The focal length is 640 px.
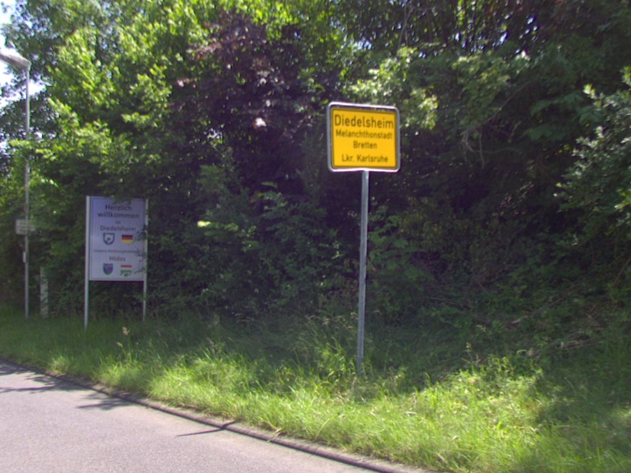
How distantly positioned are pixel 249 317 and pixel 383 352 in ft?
10.1

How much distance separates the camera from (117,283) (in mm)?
12698

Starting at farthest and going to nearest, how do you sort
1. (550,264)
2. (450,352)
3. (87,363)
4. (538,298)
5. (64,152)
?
1. (64,152)
2. (87,363)
3. (550,264)
4. (538,298)
5. (450,352)

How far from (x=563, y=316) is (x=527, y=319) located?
14.5 inches

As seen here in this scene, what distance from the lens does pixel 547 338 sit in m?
6.80

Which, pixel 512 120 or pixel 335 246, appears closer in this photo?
pixel 512 120

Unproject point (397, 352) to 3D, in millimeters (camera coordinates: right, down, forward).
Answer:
(945, 1320, 7451)

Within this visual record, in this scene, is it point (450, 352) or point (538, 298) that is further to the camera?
point (538, 298)

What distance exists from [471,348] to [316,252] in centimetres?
319

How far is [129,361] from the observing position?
8.72 meters

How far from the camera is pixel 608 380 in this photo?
19.0ft

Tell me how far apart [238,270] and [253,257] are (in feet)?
0.95

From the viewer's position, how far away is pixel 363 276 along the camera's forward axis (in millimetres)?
9545

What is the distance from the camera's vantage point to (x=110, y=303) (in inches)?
473

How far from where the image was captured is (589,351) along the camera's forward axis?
249 inches

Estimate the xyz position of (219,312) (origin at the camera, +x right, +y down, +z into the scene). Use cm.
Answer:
(-156, 119, 1012)

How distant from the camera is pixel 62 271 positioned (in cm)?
1319

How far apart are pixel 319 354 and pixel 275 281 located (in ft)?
7.03

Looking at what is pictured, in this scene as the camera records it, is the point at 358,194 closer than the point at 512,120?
No

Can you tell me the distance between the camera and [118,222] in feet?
37.4

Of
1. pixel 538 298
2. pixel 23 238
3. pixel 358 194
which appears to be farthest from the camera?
pixel 23 238

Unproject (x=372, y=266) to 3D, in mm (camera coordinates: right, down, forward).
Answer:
(777, 407, 8964)

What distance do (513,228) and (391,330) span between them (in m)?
2.12
